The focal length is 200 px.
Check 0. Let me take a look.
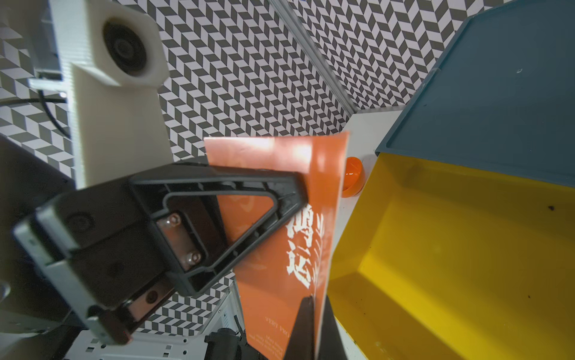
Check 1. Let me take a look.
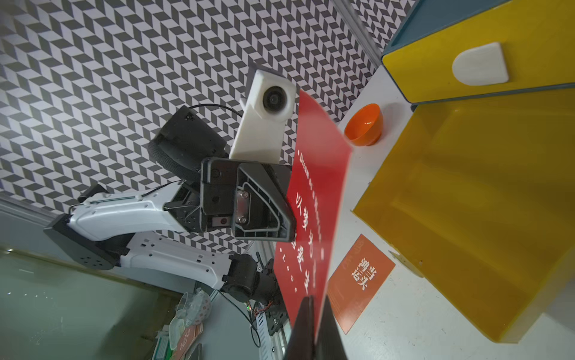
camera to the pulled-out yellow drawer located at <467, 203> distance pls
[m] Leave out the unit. 0.247
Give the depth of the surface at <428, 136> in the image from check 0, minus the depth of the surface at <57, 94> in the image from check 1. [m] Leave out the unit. -0.300
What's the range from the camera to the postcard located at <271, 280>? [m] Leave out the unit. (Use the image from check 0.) 0.119
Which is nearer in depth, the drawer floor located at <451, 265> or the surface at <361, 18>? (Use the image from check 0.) drawer floor located at <451, 265>
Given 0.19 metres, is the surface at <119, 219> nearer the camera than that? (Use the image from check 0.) yes
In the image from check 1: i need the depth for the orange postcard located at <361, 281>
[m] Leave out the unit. 0.353
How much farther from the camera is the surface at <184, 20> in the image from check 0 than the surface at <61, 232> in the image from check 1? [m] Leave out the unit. 0.183
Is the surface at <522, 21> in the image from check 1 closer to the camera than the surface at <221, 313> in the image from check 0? yes
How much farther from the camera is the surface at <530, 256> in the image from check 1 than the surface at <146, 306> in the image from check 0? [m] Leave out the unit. 0.086
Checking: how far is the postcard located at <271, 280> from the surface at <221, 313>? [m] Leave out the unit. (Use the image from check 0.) 0.681
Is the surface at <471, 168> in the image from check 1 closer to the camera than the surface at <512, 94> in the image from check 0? no
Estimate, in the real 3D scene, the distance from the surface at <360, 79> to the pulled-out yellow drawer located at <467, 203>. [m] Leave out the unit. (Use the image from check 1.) 0.661
